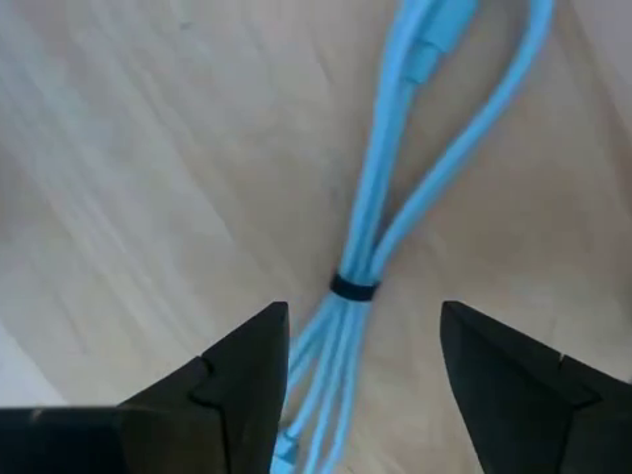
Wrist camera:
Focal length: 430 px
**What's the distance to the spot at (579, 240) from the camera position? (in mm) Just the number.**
106

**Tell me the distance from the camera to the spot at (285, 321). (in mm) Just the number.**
95

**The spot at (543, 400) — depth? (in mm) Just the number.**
64

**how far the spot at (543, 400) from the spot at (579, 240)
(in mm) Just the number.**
58

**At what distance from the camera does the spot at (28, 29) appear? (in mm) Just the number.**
109

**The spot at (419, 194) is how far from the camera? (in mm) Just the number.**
106

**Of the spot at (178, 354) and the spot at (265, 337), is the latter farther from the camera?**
no

